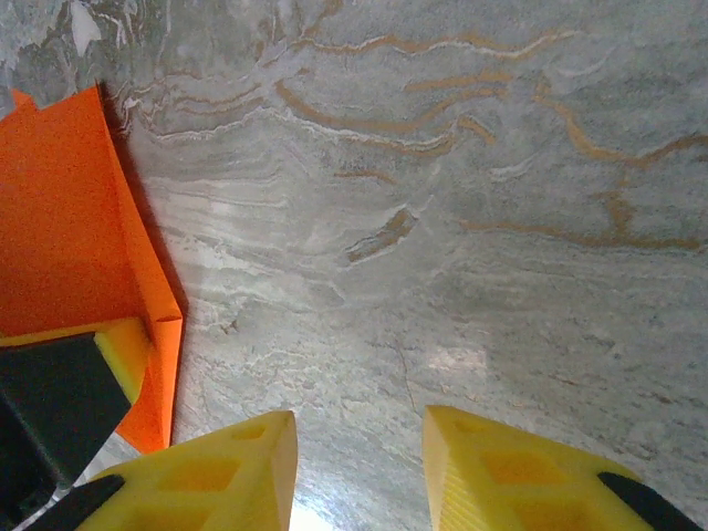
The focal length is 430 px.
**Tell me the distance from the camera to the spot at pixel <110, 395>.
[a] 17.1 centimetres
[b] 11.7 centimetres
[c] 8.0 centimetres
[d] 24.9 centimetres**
[a] 17.1 centimetres

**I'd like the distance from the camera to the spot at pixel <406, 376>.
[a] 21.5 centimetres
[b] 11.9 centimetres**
[b] 11.9 centimetres

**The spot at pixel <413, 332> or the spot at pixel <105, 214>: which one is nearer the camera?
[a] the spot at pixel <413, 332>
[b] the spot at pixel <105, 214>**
[a] the spot at pixel <413, 332>

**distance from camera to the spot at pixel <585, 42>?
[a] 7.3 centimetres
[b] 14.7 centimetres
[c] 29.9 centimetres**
[a] 7.3 centimetres

